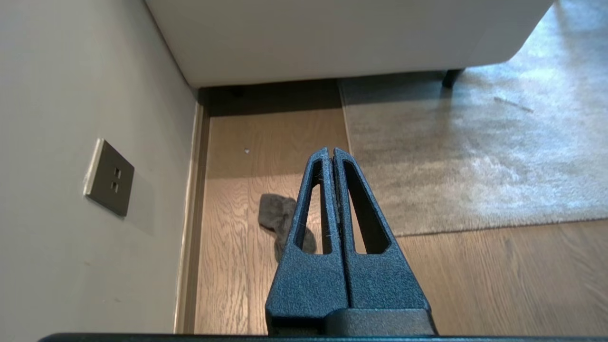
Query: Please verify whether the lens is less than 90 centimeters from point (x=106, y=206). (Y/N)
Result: Y.
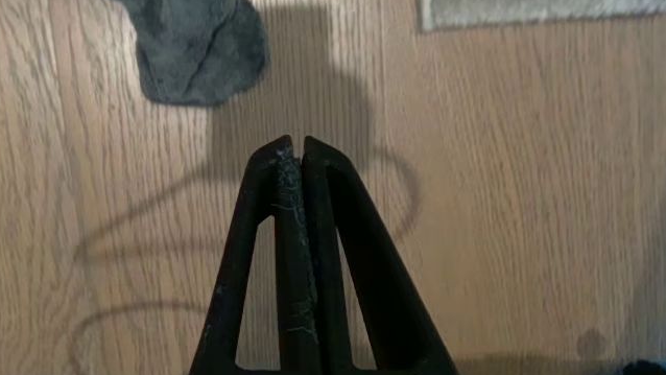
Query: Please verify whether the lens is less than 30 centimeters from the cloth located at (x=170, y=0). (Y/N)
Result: N.
